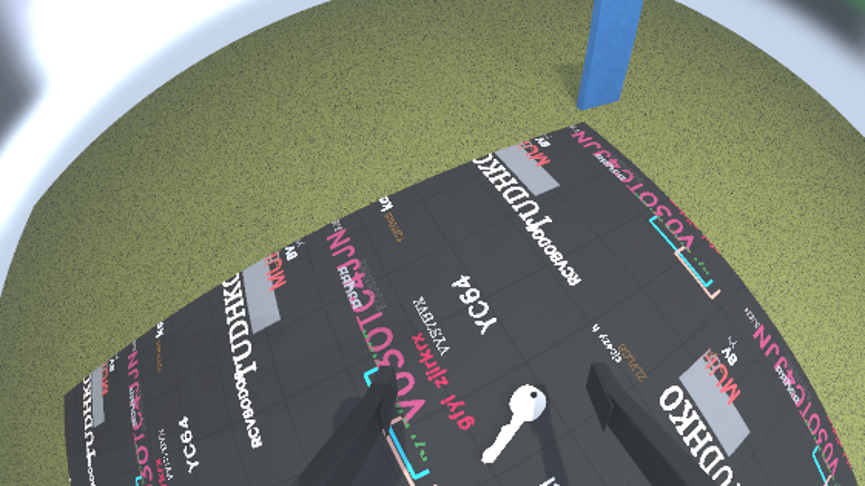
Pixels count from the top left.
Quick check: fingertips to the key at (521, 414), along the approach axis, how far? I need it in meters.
0.024 meters.
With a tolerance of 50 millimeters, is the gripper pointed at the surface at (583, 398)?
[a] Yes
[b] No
[b] No
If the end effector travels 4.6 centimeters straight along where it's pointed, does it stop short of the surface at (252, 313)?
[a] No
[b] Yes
[b] Yes
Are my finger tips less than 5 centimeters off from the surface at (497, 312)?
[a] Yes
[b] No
[b] No
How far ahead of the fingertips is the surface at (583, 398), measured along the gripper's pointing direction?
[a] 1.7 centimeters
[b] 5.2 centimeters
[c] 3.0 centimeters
[c] 3.0 centimeters
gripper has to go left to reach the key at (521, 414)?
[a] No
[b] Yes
[a] No
